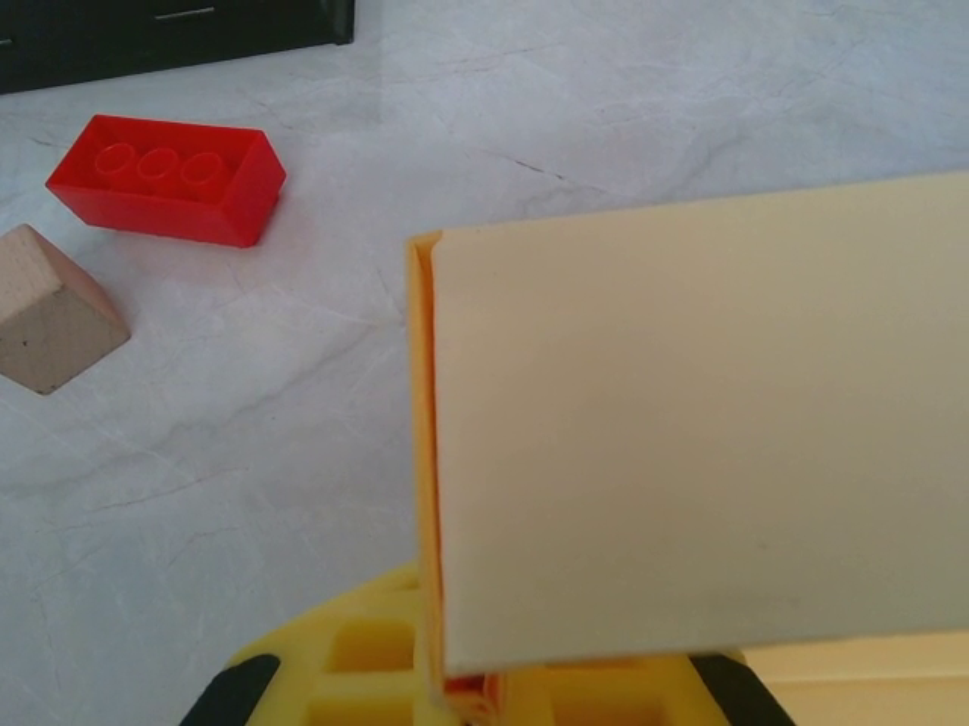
width across the small red block = 3.5 cm
camera range to the tan wooden cube = 15.9 cm
sensor-to-small red block distance = 18.1 cm
length of the small red block = 6.9 cm
